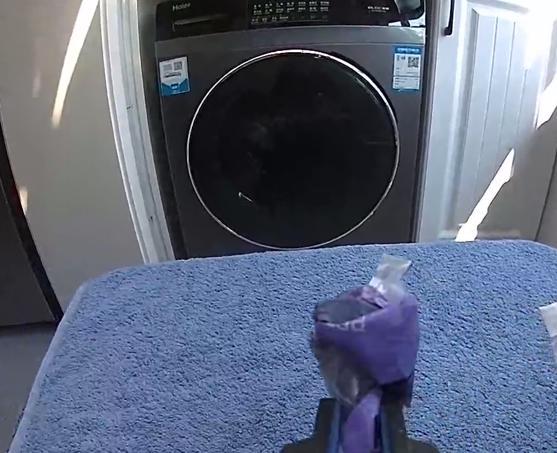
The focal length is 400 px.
<question>Find the depth of the white panelled cabinet door @ column 494, row 109. In mm, please. Roughly is fine. Say it as you would aloud.</question>
<answer>Eight hundred sixty-eight millimetres.</answer>
<question>Where along the depth axis is the dark grey front-loading washing machine @ column 288, row 124, counting from the camera, in mm? Roughly is fine. Say it as you would aloud.</question>
<answer>Eight hundred fifty-six millimetres.</answer>
<question>Which is at less depth: the point at column 268, row 221 or the point at column 185, row 276?</question>
<answer>The point at column 185, row 276.</answer>
